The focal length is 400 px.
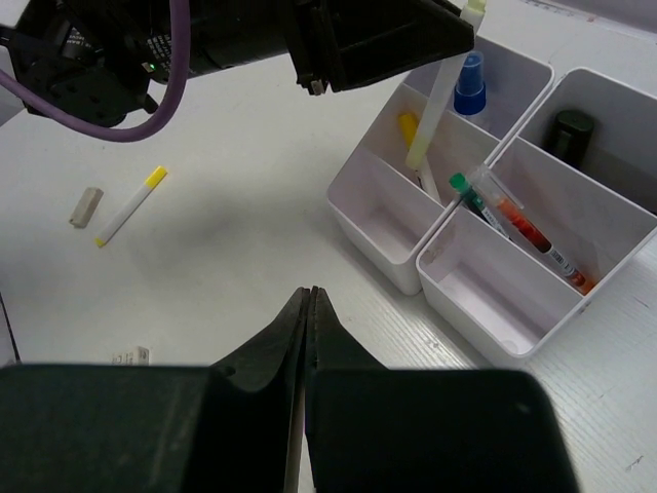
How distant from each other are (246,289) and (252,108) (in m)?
0.253

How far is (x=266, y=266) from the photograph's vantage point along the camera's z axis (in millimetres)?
404

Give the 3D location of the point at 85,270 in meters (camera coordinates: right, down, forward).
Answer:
(-0.289, 0.022, 0.474)

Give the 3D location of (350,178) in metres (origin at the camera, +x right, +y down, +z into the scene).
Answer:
(0.018, -0.062, 0.337)

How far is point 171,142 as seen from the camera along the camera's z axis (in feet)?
1.754

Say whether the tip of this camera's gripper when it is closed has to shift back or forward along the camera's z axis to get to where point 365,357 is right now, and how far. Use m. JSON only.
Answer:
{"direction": "back", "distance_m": 0.064}

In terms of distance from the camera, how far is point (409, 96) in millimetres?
306

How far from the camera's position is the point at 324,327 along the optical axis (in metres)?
0.103

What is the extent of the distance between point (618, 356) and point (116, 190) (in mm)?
564

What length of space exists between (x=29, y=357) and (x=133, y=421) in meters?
0.527

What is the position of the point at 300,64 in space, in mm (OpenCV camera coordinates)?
(-17, -109, 231)

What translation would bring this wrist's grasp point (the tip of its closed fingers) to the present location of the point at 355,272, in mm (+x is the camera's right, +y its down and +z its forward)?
(31, 2, 223)

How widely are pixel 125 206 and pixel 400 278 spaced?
36.5 cm

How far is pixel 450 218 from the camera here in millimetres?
273

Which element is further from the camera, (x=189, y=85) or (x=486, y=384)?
(x=189, y=85)

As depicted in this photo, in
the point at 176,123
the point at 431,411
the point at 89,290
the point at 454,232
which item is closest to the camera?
the point at 431,411

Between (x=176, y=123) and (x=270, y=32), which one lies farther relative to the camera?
(x=176, y=123)

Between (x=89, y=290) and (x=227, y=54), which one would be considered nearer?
(x=227, y=54)

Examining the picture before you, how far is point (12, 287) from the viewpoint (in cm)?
49.9

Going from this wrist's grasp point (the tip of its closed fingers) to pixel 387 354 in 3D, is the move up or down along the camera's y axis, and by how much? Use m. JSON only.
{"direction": "down", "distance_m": 0.068}

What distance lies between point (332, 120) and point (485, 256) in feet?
0.847

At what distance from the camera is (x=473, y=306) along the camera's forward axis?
326mm

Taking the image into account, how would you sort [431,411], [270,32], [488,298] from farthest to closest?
[488,298]
[270,32]
[431,411]

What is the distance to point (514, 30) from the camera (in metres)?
0.449

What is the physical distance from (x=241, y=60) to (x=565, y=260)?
0.261 m

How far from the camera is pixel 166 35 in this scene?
9.31 inches

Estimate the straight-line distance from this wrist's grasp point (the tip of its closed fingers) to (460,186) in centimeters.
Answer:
15.1
